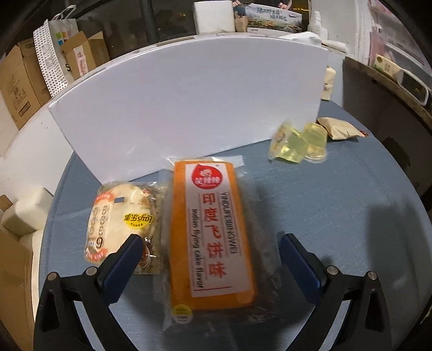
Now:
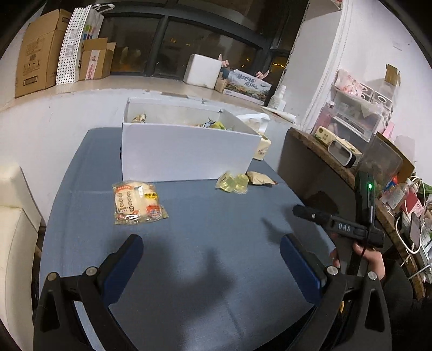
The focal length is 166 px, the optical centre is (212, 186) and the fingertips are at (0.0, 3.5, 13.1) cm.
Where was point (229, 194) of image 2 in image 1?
[297, 167]
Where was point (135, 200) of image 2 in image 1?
[108, 226]
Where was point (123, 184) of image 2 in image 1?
[106, 190]
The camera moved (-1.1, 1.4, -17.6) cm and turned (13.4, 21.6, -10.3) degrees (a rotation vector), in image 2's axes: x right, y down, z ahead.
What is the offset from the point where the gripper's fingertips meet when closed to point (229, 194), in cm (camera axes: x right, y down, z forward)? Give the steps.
Same point in image 1: (297, 167)
Lens distortion: large, but it has little effect on this depth
Corrected for the turn = (297, 167) rotated by (-13.4, -21.6, 10.3) degrees = (227, 215)
Shift in y = 215 - 194 = 21 px
Pixels from centre = 215 - 186 = 29 px
Depth = (focal length * move down - pixels from centre * move ahead) / shift = (166 * 1.4 - 29 * (-17.6)) / 21 = (232.4 - (-510.4)) / 21 = 742.8 / 21 = 35.4 cm
Right of the camera ≈ 3.5 cm
Down from the camera ≈ 1.6 cm
Offset = (right, down, depth) - fingertips = (3.5, 1.6, 35.4) - (0.0, 3.5, 13.1) = (3.5, -1.9, 22.3) cm
If I closed now, would that point be between the fingertips? no
